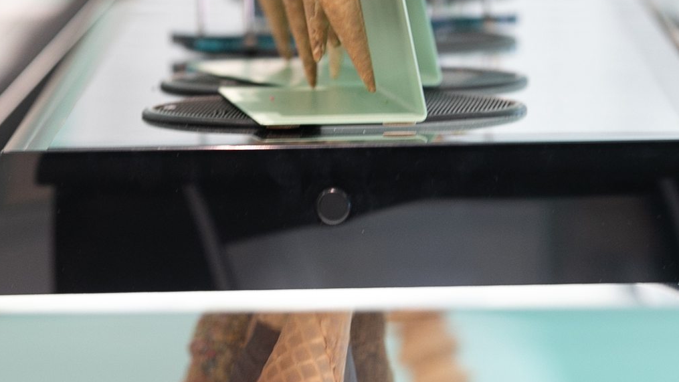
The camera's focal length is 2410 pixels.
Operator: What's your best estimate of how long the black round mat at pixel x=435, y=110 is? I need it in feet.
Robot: 0.8
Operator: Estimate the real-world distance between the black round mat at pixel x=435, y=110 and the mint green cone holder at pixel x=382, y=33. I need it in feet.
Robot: 0.2
